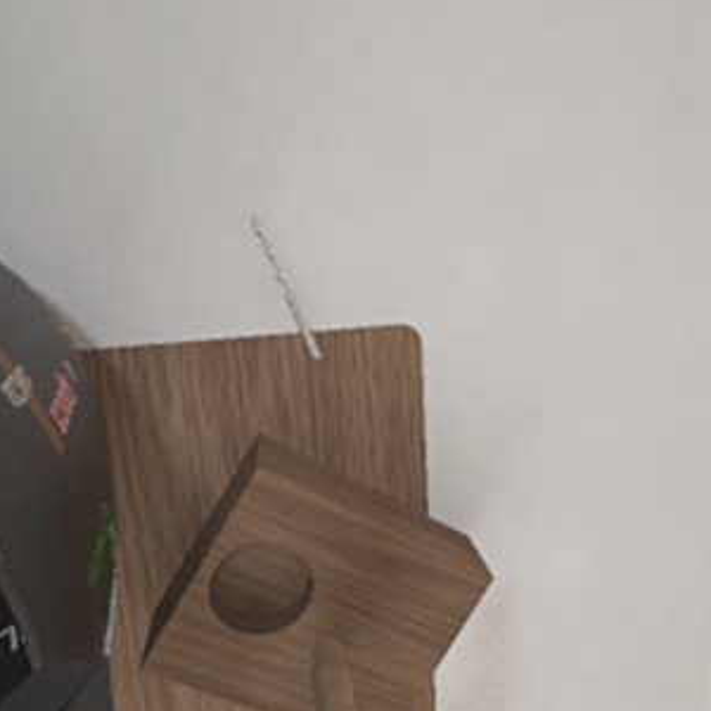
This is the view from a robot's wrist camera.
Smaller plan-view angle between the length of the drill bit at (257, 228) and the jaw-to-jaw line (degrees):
68
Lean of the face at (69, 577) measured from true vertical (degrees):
2
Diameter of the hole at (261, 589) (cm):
4
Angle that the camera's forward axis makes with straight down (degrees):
15
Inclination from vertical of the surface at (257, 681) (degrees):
90
